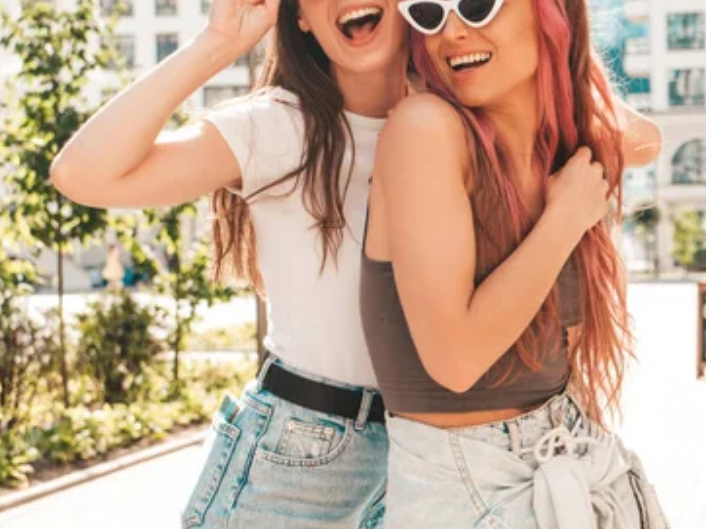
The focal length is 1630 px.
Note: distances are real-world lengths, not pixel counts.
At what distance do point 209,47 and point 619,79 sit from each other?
2.65ft

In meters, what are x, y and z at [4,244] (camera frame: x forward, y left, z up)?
(12.27, 2.60, 0.15)

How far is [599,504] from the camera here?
2416 millimetres

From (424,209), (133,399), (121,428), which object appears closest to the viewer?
(424,209)

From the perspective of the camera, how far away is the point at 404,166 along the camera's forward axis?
2308 mm

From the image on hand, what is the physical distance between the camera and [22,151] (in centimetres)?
1286

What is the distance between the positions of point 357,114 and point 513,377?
2.27ft

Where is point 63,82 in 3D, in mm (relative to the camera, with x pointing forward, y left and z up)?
(13160, 2330, 1461)

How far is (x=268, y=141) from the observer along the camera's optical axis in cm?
275

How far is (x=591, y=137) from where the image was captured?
255 centimetres

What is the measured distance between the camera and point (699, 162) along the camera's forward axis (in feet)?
227

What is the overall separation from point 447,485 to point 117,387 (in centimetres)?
1281

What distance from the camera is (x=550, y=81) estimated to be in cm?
247

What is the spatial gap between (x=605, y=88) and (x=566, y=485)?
0.66m

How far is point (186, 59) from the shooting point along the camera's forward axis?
2.75m

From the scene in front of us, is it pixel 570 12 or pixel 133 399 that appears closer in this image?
pixel 570 12

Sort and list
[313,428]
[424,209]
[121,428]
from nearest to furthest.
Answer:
[424,209] → [313,428] → [121,428]

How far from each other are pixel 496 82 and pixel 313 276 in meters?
0.51

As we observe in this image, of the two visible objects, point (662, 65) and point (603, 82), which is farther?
point (662, 65)

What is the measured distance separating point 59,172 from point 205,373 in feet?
47.8

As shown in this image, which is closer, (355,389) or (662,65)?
(355,389)

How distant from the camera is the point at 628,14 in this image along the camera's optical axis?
72347 mm

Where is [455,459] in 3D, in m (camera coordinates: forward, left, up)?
(2.37, -0.15, -0.28)
